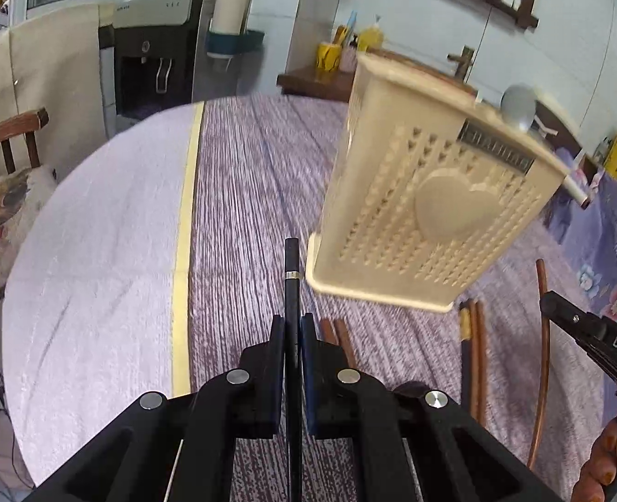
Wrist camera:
Q: depth from camera for the cream holder at (x=429, y=199)
Use metres.
A: roughly 0.140 m
Q: Does the camera see the spot at (x=411, y=435) at a greater distance than the black chopstick at (x=291, y=282)? Answer yes or no.
A: no
Q: Out of the spot at (x=312, y=336) and the spot at (x=460, y=171), which is closer in?
A: the spot at (x=312, y=336)
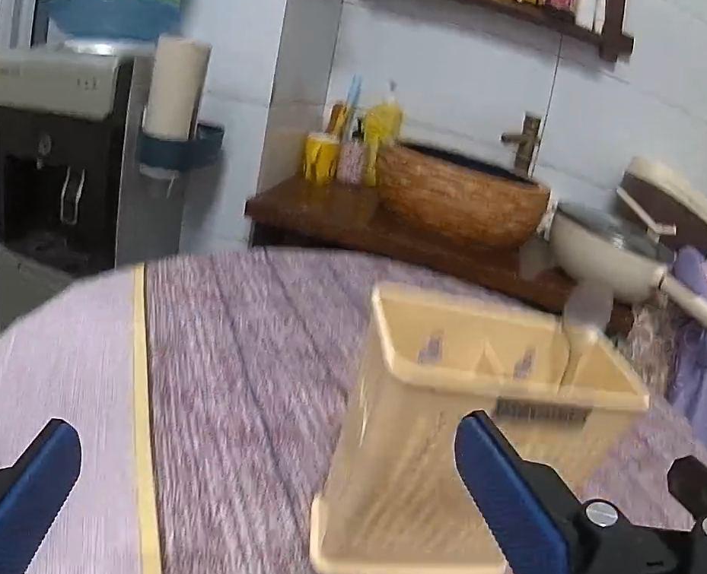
Q: depth from camera for the spot at (x=103, y=540)
Use metres.
A: roughly 0.207 m
Q: Does the camera see the tabletop at (x=234, y=384) at a greater distance than the spot at (x=597, y=337)? Answer yes or no.
A: yes
Q: Out of the spot at (x=616, y=363) and the spot at (x=101, y=321), which is closer in?
A: the spot at (x=616, y=363)
